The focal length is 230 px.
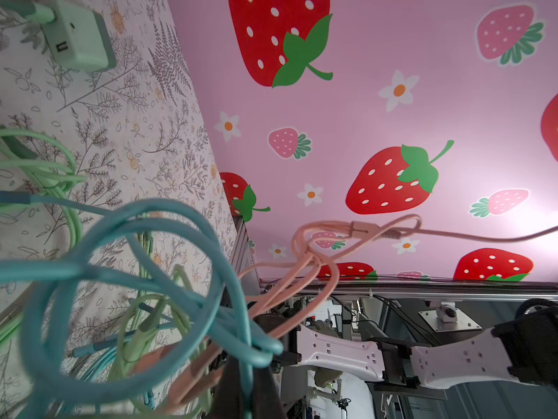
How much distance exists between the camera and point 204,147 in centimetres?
45.5

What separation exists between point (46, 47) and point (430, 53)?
0.530 m

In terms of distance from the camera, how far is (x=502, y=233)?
2.107ft

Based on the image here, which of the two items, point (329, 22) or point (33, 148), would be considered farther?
point (329, 22)

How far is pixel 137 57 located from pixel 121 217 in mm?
297

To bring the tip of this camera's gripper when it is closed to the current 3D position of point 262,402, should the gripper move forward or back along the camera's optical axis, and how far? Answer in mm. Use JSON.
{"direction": "back", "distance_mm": 30}

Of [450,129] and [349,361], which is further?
[450,129]

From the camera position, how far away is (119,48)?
9.78 inches

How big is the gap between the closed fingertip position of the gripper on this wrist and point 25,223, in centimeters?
18.1

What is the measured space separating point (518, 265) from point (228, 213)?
2.522 feet

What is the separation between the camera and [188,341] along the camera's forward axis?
65mm

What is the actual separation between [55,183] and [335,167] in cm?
51.3

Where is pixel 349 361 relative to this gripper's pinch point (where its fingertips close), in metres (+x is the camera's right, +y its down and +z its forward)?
(0.140, 0.205, 0.347)

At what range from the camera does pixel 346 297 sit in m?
0.797

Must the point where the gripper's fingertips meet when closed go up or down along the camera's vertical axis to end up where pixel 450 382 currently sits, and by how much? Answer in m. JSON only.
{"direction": "down", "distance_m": 0.202}

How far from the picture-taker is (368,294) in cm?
78.1

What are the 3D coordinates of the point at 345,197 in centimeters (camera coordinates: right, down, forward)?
(15.9, -2.5, 61.5)

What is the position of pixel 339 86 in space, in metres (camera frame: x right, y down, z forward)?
(0.111, -0.219, 0.477)

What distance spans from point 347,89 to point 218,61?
10.05 inches

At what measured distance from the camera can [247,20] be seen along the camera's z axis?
1.393 ft

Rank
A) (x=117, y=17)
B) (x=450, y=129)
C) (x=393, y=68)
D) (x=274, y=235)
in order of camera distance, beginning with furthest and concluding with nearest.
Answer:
(x=274, y=235) → (x=450, y=129) → (x=393, y=68) → (x=117, y=17)

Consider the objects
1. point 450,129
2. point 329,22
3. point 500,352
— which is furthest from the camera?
point 450,129

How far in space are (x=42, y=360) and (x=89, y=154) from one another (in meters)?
0.206

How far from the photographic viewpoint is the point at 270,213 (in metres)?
0.660

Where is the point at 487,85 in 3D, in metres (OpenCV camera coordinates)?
(0.352, -0.198, 0.468)

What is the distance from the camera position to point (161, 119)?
0.319 meters

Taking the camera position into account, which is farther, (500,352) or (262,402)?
(500,352)
